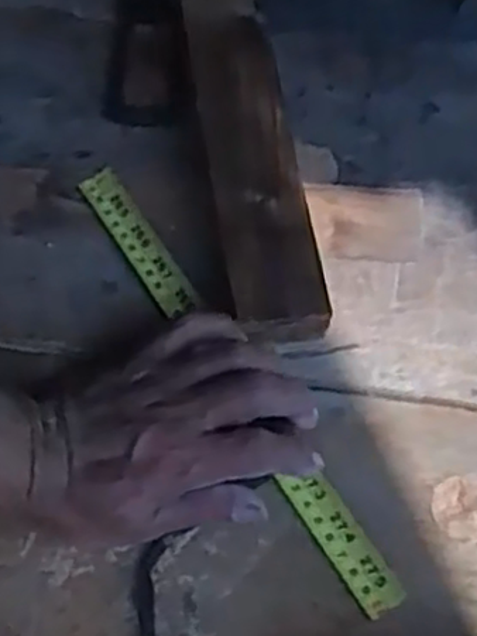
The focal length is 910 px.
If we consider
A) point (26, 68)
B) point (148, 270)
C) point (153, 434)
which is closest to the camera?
point (153, 434)

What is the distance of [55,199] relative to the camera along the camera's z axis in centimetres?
54.8

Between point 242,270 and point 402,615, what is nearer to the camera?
point 402,615

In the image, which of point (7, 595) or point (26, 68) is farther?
point (26, 68)

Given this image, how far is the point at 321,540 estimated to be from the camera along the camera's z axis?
46.0 cm

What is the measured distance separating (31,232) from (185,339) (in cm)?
14.4

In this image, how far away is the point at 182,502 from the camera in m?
0.425

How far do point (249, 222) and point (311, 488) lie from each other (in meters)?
0.149

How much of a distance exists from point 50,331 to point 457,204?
0.843 ft

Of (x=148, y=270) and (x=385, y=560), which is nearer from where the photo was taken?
(x=385, y=560)

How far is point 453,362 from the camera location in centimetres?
51.3

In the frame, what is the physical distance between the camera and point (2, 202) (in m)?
0.541

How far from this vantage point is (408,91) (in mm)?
609

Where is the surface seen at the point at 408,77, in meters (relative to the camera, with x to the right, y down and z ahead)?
(0.111, -0.158, 0.614)

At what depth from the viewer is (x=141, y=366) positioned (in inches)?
17.45

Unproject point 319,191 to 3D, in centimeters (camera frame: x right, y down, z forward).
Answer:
(4.8, -7.6, 55.5)

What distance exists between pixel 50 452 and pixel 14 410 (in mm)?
29

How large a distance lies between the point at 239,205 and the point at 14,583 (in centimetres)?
23.3

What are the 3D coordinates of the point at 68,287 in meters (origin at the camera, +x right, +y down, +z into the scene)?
(-0.098, -0.017, 0.519)

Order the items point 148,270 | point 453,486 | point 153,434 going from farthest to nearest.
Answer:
1. point 148,270
2. point 453,486
3. point 153,434

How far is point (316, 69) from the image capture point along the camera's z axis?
61.0 cm

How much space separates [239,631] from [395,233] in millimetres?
247

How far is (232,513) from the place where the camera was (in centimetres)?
42.8
